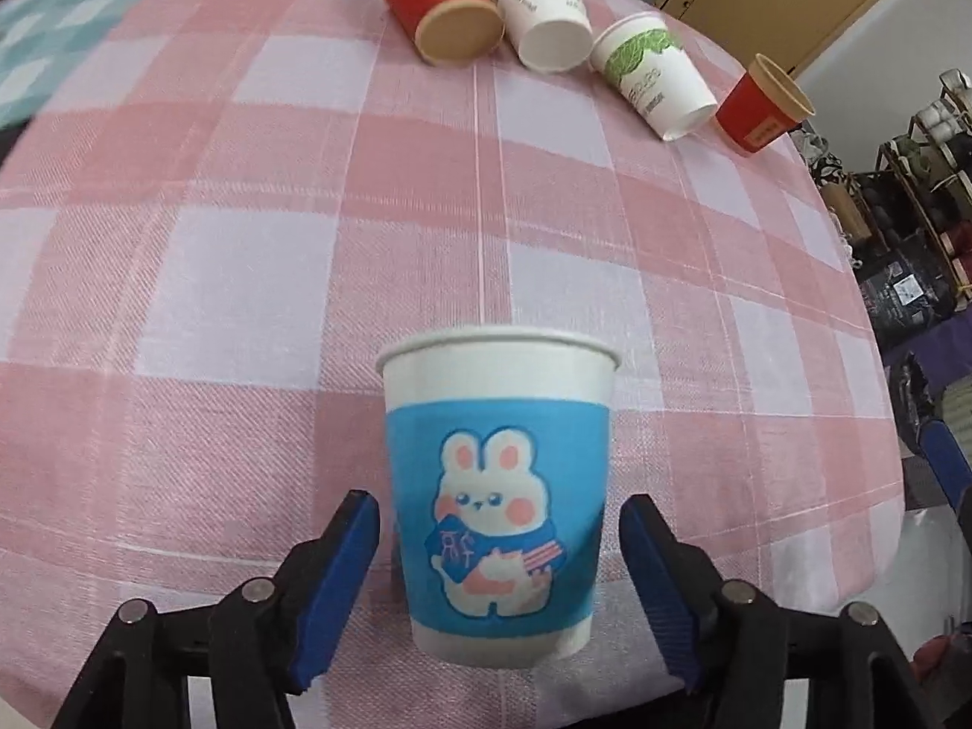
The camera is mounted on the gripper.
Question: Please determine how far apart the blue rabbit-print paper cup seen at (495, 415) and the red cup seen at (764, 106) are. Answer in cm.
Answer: 37.7 centimetres

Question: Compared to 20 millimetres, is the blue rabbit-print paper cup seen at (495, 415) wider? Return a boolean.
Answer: true

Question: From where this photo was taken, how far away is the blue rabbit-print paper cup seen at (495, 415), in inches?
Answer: 3.9 inches

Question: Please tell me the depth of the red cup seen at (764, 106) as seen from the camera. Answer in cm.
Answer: 28.6 centimetres

